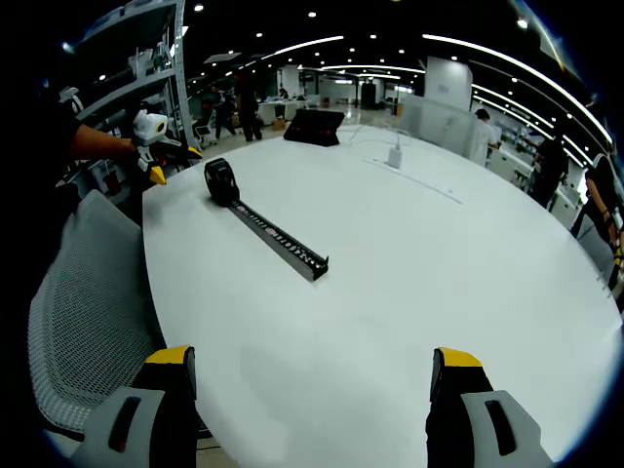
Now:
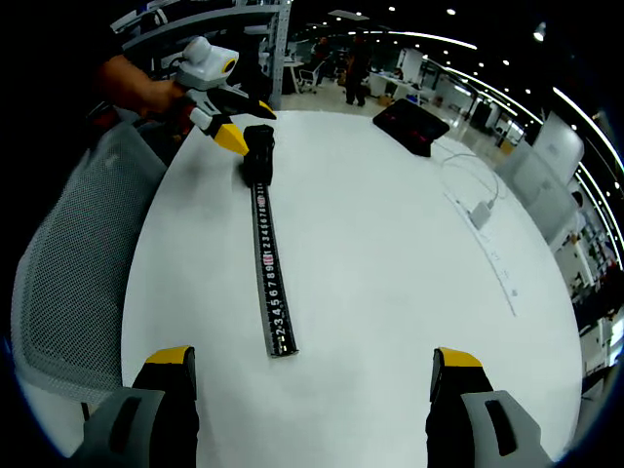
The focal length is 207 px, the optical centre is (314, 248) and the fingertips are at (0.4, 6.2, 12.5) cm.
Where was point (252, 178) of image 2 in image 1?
[224, 199]
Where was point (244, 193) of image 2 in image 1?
[223, 212]
